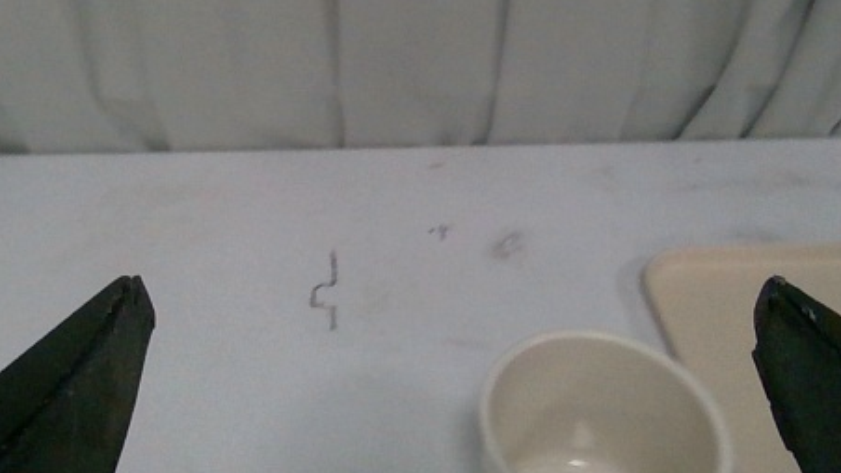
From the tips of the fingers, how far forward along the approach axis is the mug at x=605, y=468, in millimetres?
153
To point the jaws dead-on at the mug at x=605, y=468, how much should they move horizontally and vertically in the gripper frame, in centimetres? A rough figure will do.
11 to the right, then 26 down
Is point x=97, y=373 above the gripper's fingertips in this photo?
no
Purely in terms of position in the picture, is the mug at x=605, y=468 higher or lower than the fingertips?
lower
